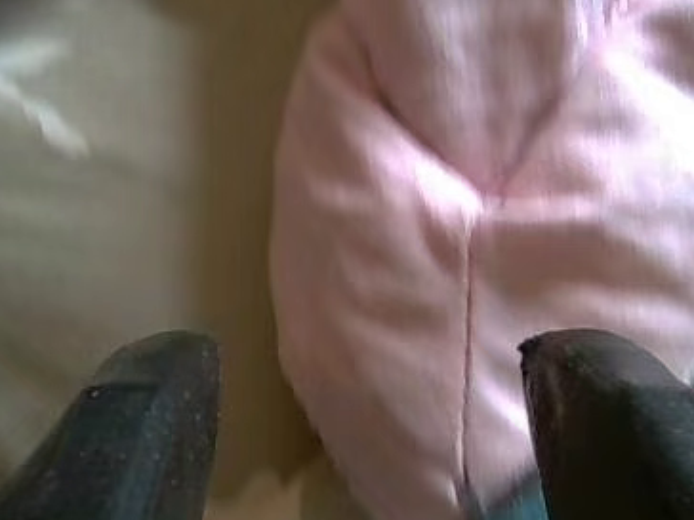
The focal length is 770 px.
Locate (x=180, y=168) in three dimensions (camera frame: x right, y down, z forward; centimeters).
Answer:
(-3.7, -2.0, 16.7)

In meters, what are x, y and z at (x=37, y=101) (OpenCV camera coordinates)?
(-0.071, -0.036, 0.177)

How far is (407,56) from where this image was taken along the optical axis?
0.416 ft

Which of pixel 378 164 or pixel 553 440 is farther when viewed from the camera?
pixel 378 164

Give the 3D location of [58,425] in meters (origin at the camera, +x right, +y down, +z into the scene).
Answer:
(-0.027, 0.015, 0.070)

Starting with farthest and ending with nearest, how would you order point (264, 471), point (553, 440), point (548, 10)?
point (264, 471)
point (548, 10)
point (553, 440)

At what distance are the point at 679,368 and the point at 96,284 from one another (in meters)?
0.120

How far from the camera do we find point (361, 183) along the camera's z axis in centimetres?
12.9

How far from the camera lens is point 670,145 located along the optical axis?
124 mm

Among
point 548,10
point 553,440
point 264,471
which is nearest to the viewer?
point 553,440

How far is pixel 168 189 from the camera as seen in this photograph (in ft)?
0.548

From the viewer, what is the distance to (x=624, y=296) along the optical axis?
0.399ft

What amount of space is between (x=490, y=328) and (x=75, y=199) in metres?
0.100

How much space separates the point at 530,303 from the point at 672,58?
0.047 meters

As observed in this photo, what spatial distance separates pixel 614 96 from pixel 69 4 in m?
0.129

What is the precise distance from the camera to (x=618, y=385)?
0.076m

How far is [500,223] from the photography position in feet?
0.400

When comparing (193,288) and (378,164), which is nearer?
(378,164)

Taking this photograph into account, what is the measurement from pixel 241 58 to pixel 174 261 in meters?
0.048

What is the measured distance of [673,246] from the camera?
0.405ft

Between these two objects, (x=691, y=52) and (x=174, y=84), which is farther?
(x=174, y=84)

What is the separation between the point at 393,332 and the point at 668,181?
2.00 inches

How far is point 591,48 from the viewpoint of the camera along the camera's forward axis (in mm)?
124
